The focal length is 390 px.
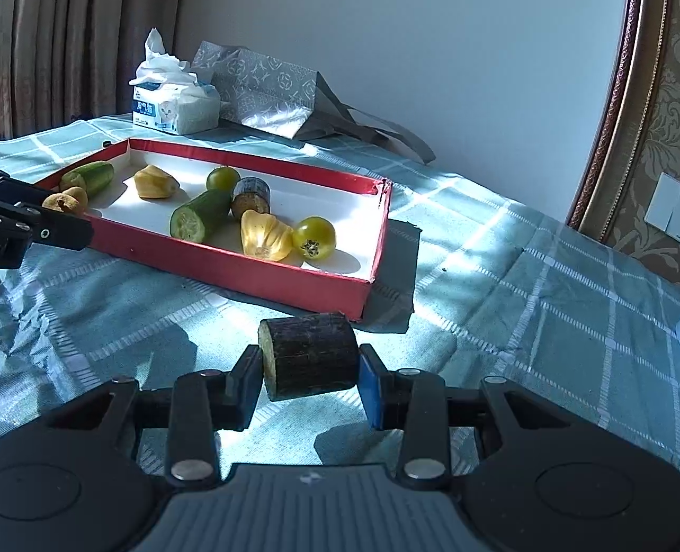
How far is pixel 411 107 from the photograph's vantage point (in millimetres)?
772

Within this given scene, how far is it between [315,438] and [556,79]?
2.352 feet

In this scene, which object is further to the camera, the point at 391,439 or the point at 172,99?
the point at 172,99

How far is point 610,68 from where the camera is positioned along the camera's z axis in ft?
1.671

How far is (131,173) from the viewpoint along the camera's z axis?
0.399 m

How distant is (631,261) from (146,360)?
0.628m

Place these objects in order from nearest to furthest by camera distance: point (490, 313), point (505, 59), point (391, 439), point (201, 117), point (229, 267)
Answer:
1. point (391, 439)
2. point (229, 267)
3. point (490, 313)
4. point (201, 117)
5. point (505, 59)

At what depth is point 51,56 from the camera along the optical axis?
748mm

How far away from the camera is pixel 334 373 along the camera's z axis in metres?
0.131

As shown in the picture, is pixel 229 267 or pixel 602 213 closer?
pixel 229 267

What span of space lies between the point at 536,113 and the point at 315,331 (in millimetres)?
700

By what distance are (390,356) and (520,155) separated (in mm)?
601

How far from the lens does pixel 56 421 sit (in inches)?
2.41

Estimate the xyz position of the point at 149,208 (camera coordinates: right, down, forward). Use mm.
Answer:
(-179, -63, 341)

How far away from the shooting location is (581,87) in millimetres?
558

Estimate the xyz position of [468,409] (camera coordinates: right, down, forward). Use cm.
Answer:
(3.1, 3.2, 8.7)

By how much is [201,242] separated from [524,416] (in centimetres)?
27.0

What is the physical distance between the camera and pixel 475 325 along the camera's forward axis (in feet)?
0.962

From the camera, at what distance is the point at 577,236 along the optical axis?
522mm

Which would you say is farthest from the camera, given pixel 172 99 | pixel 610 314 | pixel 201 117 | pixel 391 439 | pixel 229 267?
pixel 201 117

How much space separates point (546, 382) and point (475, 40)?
0.667m

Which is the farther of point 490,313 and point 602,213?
point 602,213

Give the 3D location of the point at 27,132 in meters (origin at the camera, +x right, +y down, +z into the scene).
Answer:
(-0.843, -0.387, 0.777)
